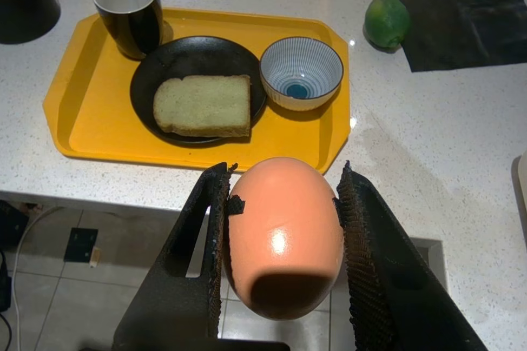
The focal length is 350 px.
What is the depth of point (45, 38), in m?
0.58
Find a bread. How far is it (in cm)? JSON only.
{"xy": [199, 101], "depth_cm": 49.2}
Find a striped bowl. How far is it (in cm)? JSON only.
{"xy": [301, 66], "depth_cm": 51.0}
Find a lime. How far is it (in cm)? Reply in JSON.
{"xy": [387, 18], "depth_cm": 53.8}
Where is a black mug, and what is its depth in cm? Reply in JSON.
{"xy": [132, 17], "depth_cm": 47.5}
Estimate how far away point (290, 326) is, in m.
1.18
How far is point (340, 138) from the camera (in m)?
0.48
